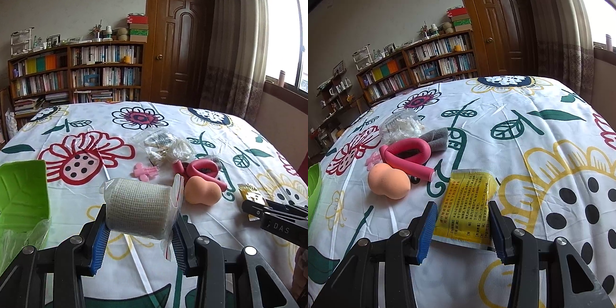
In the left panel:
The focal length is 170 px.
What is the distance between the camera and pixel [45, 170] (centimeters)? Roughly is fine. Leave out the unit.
19
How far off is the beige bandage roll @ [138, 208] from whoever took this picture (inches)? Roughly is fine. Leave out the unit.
4
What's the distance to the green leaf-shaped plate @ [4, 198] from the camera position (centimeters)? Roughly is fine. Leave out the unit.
16
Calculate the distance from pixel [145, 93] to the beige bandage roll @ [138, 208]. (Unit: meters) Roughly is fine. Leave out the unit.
1.94
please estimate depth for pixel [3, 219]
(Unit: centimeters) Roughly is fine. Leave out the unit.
14
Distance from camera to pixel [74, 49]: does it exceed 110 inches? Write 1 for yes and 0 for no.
0
